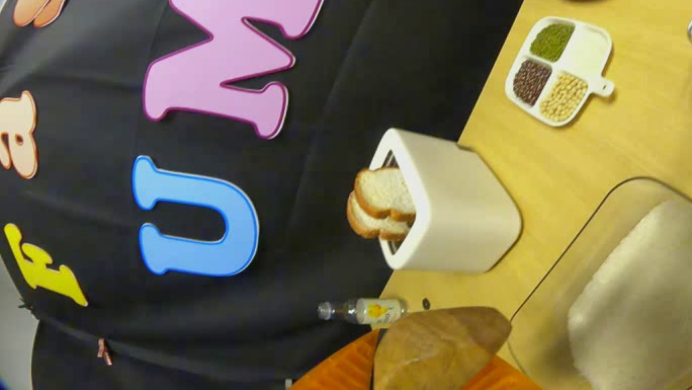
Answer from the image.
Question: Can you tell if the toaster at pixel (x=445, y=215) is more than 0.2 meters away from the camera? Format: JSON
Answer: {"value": true}

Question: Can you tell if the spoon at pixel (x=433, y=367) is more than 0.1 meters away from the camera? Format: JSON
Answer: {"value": false}

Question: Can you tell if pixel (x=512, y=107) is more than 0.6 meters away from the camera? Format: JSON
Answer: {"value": false}

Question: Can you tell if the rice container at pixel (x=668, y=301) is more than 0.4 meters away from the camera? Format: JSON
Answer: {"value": false}

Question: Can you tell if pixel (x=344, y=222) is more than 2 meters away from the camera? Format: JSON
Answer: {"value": false}

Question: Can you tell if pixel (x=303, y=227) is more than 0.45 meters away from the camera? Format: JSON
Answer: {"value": true}

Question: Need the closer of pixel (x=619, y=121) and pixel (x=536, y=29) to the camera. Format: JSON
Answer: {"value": "pixel (x=619, y=121)"}

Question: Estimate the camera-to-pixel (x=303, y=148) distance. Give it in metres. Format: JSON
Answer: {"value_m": 0.607}

